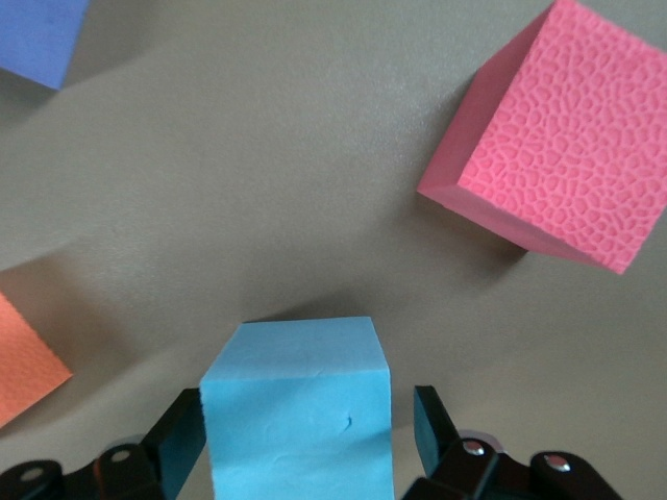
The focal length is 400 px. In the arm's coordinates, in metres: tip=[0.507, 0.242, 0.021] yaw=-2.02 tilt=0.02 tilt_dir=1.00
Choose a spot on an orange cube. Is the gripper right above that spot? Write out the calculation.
Orange cube: at (26, 359)
Where the gripper would land: (309, 398)
Gap right in the image ≈ -0.122 m
Gap up in the image ≈ 0.014 m
Image right, in the arm's axes = (cos(yaw), sin(yaw)) = (cos(-2.02), sin(-2.02)) = (-0.434, -0.901)
Image up, in the arm's axes = (-sin(yaw), cos(yaw)) = (0.901, -0.434)
Move = gap right × image right + gap up × image up = -0.122 × (-0.434, -0.901) + 0.014 × (0.901, -0.434) = (0.066, 0.104) m
Target = tip + move = (0.507, 0.242) + (0.066, 0.104) = (0.573, 0.346) m
Distance to move = √(0.066² + 0.104²) = 0.123 m
Lined up (within 0.02 m)? 0.123 ≥ 0.02, so no
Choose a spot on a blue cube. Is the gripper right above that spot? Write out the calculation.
Blue cube: at (296, 407)
Where the gripper would land: (309, 398)
Gap right in the image ≈ -0.001 m
Gap up in the image ≈ 0.014 m (as if seen from straight overhead; perspective puts the point's pixel below the landing spot)
Image right, in the arm's axes = (cos(yaw), sin(yaw)) = (cos(-2.02), sin(-2.02)) = (-0.434, -0.901)
Image up, in the arm's axes = (-sin(yaw), cos(yaw)) = (0.901, -0.434)
Move = gap right × image right + gap up × image up = -0.001 × (-0.434, -0.901) + 0.014 × (0.901, -0.434) = (0.013, -0.005) m
Target = tip + move = (0.507, 0.242) + (0.013, -0.005) = (0.520, 0.237) m
Distance to move = √(0.013² + (-0.005)²) = 0.014 m
Lined up (within 0.02 m)? 0.014 < 0.02, so yes
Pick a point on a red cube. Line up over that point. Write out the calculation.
Red cube: at (552, 135)
Where the gripper would land: (309, 398)
Gap right in the image ≈ 0.076 m
Gap up in the image ≈ 0.098 m
Image right, in the arm's axes = (cos(yaw), sin(yaw)) = (cos(-2.02), sin(-2.02)) = (-0.434, -0.901)
Image up, in the arm's axes = (-sin(yaw), cos(yaw)) = (0.901, -0.434)
Move = gap right × image right + gap up × image up = 0.076 × (-0.434, -0.901) + 0.098 × (0.901, -0.434) = (0.055, -0.111) m
Target = tip + move = (0.507, 0.242) + (0.055, -0.111) = (0.562, 0.131) m
Distance to move = √(0.055² + (-0.111)²) = 0.124 m
Lined up to begin with (within 0.02 m)? 0.124 ≥ 0.02, so no
